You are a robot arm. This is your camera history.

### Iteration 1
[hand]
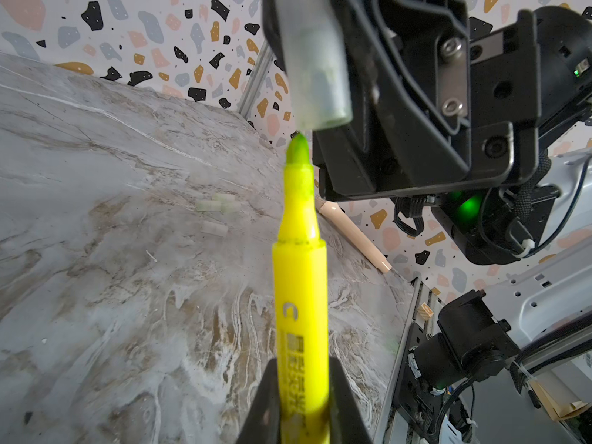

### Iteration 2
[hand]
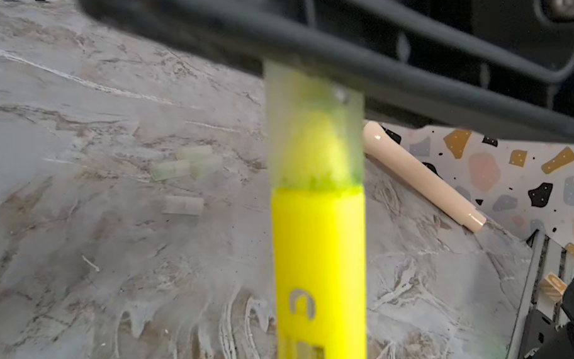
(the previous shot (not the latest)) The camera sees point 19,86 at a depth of 37.2 centimeters.

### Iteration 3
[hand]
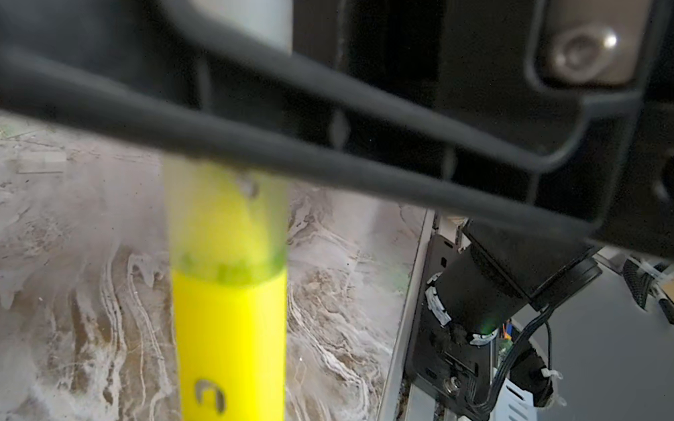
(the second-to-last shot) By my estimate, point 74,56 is 53.8 centimeters from the camera.

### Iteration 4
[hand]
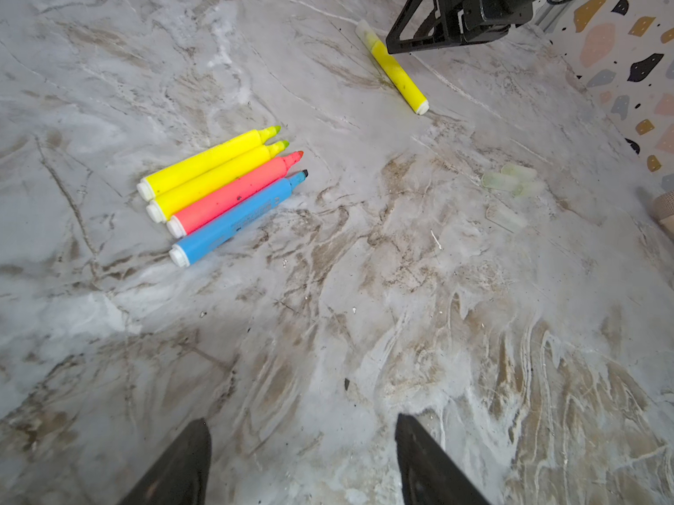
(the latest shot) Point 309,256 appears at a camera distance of 22.0 centimeters.
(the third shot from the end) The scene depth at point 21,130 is 41.6 centimeters.
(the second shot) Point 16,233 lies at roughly 33.7 centimeters from the camera.
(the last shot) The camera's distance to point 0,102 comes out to 17.7 centimeters.
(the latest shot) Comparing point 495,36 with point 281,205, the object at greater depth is point 495,36.
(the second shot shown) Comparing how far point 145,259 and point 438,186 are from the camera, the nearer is point 145,259.
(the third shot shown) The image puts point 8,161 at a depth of 31.4 centimeters.
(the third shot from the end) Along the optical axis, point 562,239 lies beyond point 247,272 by 25.2 centimeters.
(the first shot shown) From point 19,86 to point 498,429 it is 88.8 centimeters.
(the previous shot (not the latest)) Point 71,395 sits 23.6 centimeters from the camera.
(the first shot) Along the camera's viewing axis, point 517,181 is 9.8 centimeters out.
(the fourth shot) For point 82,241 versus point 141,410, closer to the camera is point 141,410.
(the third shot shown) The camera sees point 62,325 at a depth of 25.8 centimeters.
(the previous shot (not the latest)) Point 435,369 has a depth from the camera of 39.8 centimeters.
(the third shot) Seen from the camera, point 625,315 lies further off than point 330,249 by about 20.1 centimeters.
